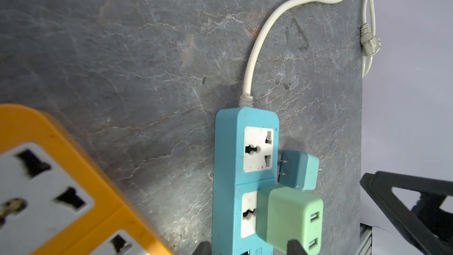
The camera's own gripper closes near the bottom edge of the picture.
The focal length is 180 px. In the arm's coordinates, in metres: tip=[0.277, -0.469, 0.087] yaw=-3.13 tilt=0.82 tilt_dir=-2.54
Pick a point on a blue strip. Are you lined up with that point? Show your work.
Blue strip: pixel (227, 185)
Going straight down, the gripper lands at: (186, 213)
Offset right in the image ≈ 0.024 m
Offset up in the image ≈ 0.021 m
Image right, in the arm's axes = (cos(yaw), sin(yaw)) = (cos(-3.13), sin(-3.13)) = (-1.000, -0.012)
Image up, in the arm's axes = (-sin(yaw), cos(yaw)) = (0.012, -1.000)
Move = offset right × image right + offset up × image up = 0.024 × (-1.000, -0.012) + 0.021 × (0.012, -1.000) = (-0.024, -0.021) m
Goal = tip + move = (0.277, -0.469) + (-0.024, -0.021) = (0.253, -0.490) m
Distance to move = √((-0.024)² + (-0.021)²) = 0.032 m
Lined up (within 0.02 m)? 0.032 ≥ 0.02, so no
